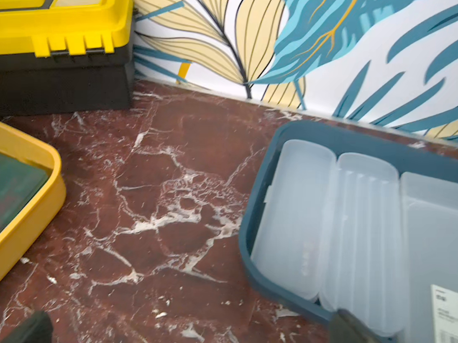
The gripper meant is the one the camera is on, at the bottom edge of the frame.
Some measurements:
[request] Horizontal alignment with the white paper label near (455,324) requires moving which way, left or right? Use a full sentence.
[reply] To reach the white paper label near (455,324), the hand has to go right.
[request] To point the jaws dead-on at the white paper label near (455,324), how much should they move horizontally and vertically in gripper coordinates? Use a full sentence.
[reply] To line the gripper up with the white paper label near (455,324) in its own frame, it should move 24.3 cm to the right and 15.0 cm down.
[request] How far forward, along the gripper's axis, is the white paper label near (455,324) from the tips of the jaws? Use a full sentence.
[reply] The forward offset of the white paper label near (455,324) from the gripper's fingertips along the gripper's axis is 10.8 cm.
